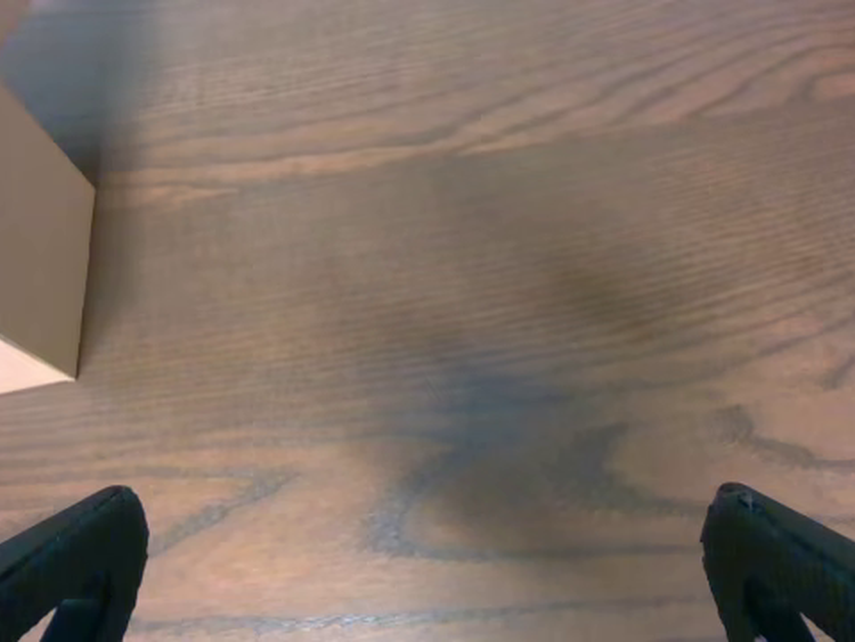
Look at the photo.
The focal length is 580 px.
Prompt: In which lateral direction, left or right, does the container @ (6, 252) sit relative to the gripper?
Response: left

Prompt: Would moving the gripper 9.7 cm in its pointing direction leave it still before the container @ (6, 252)? True or false?
Response: true

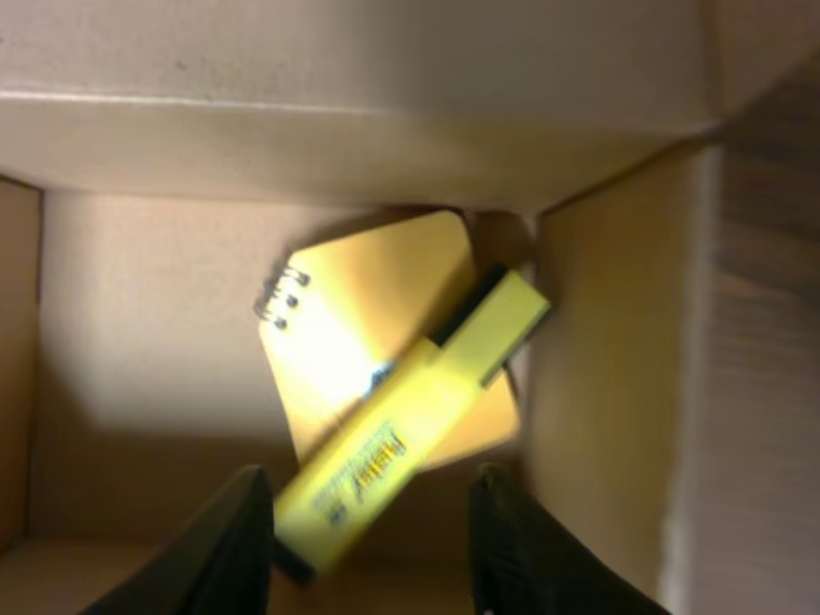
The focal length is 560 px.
Prompt: In which lateral direction, left or right, does the yellow highlighter @ (407, 426) sit relative to the gripper?
Response: right

Prompt: Would moving the gripper 4 cm in its pointing direction leave it still before the yellow spiral notepad @ (357, 308)? True or false?
Response: true

